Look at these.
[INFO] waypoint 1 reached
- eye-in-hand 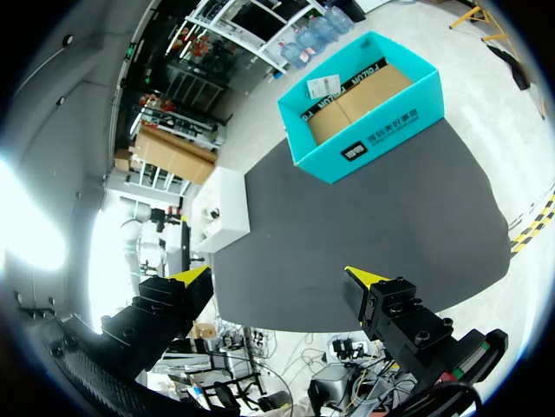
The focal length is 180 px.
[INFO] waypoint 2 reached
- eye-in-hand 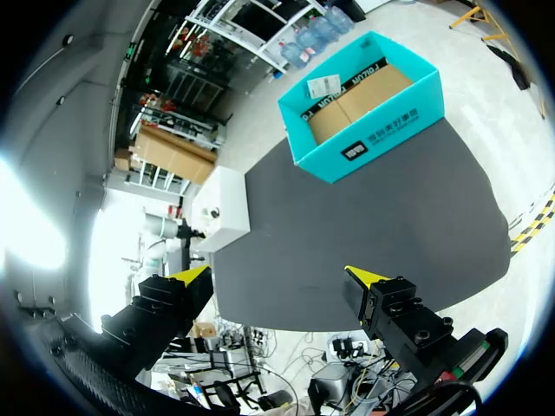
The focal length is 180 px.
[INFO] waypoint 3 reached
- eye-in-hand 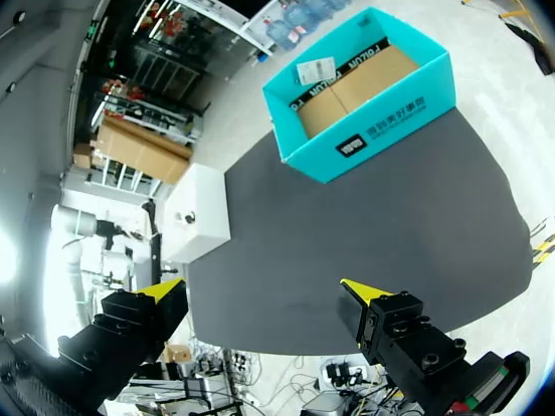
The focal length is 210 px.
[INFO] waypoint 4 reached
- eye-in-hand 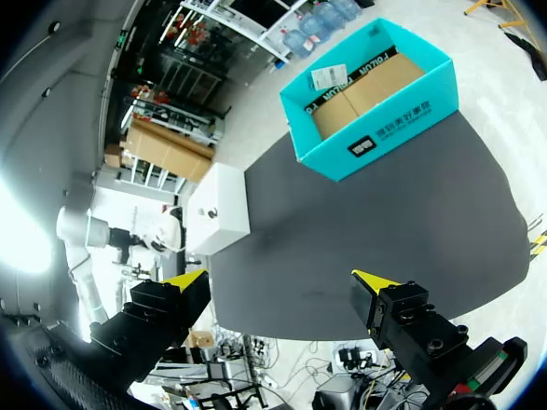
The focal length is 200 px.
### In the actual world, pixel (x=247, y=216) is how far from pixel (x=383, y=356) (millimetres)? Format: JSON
{"estimate_mm": 1078}

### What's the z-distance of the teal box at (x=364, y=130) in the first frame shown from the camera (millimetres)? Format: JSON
{"estimate_mm": 330}

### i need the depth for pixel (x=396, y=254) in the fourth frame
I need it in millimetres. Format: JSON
{"estimate_mm": 353}

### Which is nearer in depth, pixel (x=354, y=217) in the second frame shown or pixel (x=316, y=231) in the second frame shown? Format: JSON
{"estimate": "pixel (x=354, y=217) in the second frame shown"}

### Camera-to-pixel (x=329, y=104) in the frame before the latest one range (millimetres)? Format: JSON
{"estimate_mm": 546}

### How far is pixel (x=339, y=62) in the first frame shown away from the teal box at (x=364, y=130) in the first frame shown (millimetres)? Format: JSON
{"estimate_mm": 287}

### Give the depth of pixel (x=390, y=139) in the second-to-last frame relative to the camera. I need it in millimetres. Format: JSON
{"estimate_mm": 392}

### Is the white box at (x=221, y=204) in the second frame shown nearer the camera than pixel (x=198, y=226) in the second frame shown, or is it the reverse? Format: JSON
{"estimate": "white box at (x=221, y=204) in the second frame shown"}

